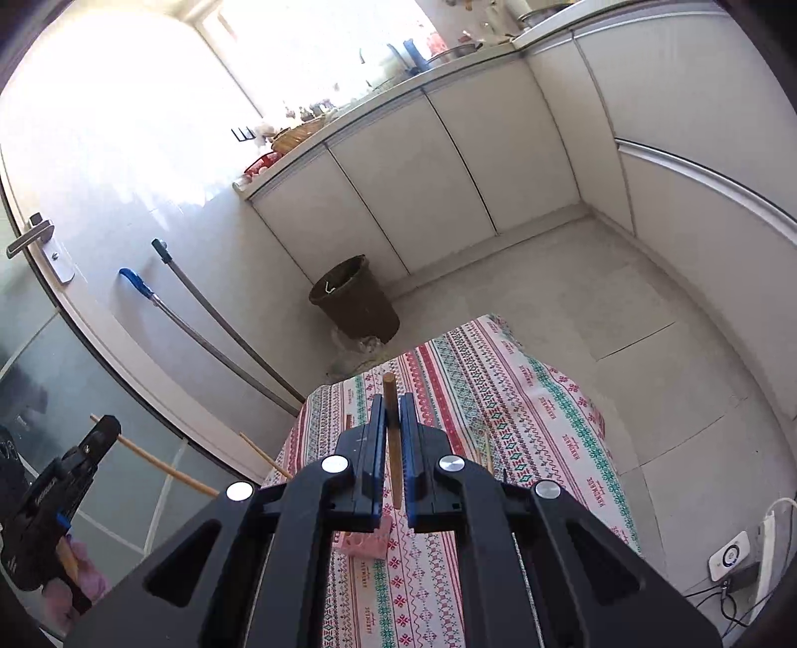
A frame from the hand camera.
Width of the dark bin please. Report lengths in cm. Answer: around 21.4 cm
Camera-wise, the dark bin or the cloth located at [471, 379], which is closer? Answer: the cloth
